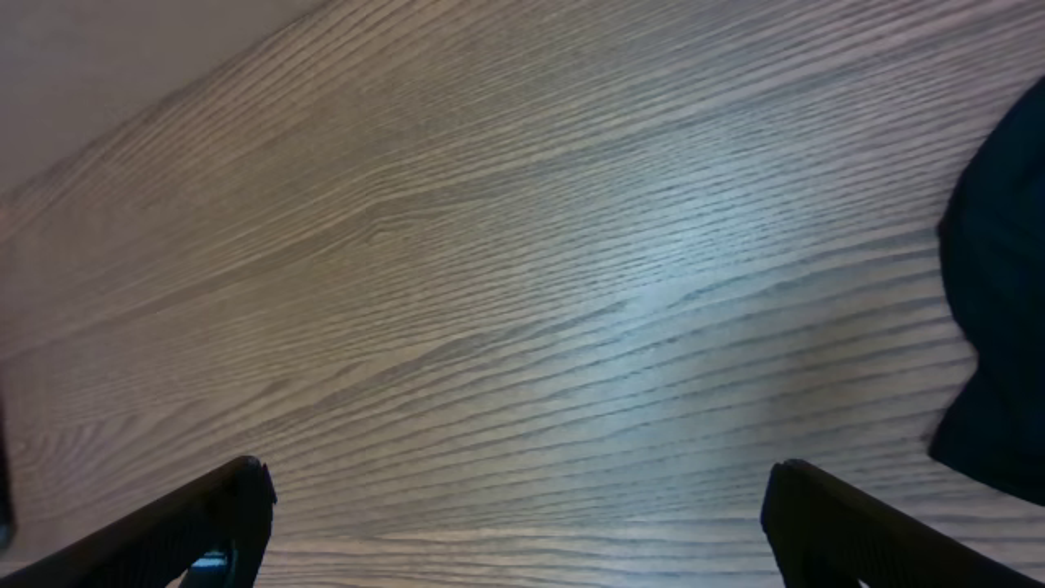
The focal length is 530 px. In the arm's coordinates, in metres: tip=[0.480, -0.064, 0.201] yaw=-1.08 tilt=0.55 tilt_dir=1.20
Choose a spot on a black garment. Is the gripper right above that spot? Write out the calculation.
Black garment: at (988, 441)
Spot straight below the gripper: (662, 350)
Offset right in the image ≈ 0.141 m
Offset up in the image ≈ -0.032 m
Image right, in the arm's axes = (cos(yaw), sin(yaw)) = (cos(-1.08), sin(-1.08)) = (0.471, -0.882)
Image up, in the arm's axes = (-sin(yaw), cos(yaw)) = (0.882, 0.471)
Move = offset right · image right + offset up · image up = 0.141 · (0.471, -0.882) + (-0.032) · (0.882, 0.471) = (0.038, -0.139) m
Goal = tip + move = (0.480, -0.064) + (0.038, -0.139) = (0.518, -0.203) m
Length of the move = √(0.038² + (-0.139)²) = 0.144 m
Lined up (within 0.02 m)? 0.144 ≥ 0.02, so no
